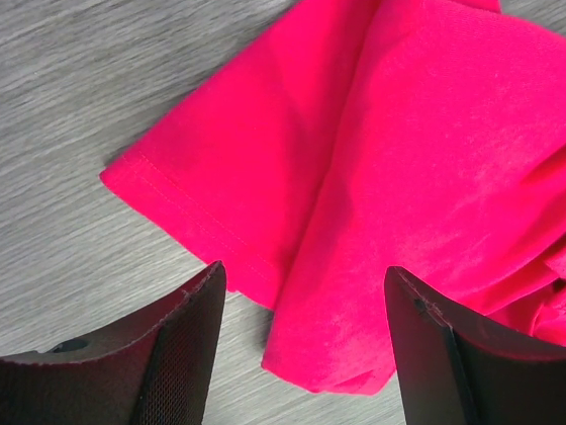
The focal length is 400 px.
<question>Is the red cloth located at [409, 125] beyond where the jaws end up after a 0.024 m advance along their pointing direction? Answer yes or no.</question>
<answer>yes</answer>
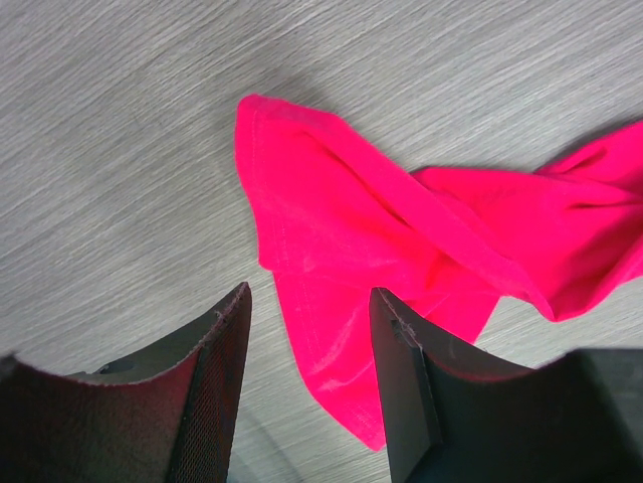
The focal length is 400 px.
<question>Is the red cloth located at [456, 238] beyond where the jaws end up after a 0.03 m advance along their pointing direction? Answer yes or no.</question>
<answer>yes</answer>
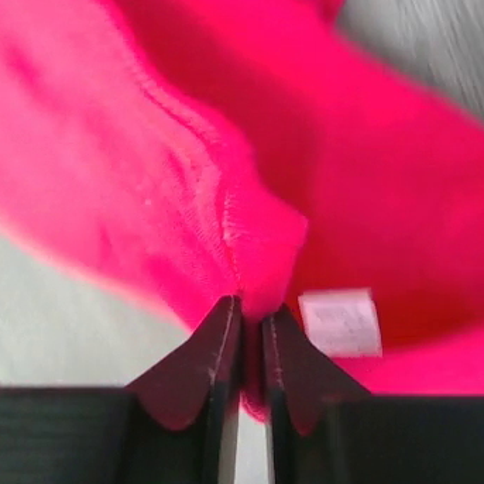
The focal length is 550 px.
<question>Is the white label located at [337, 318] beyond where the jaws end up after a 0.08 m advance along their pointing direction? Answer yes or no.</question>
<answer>no</answer>
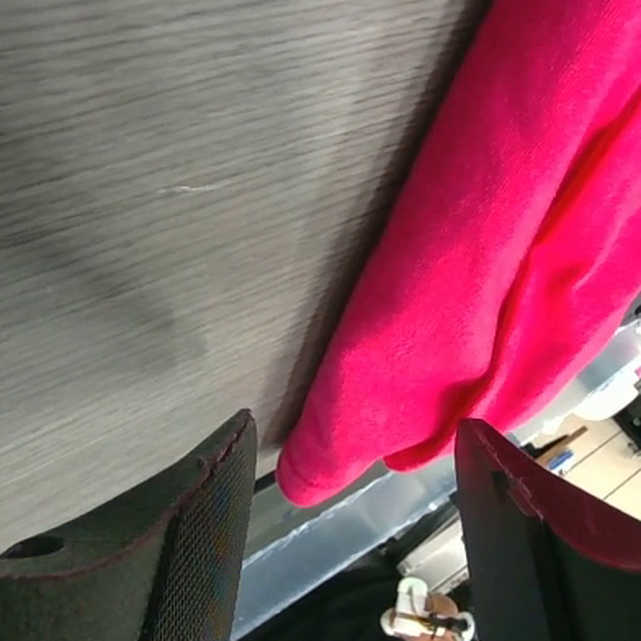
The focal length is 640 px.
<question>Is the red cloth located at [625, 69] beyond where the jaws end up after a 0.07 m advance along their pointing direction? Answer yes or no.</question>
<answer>no</answer>
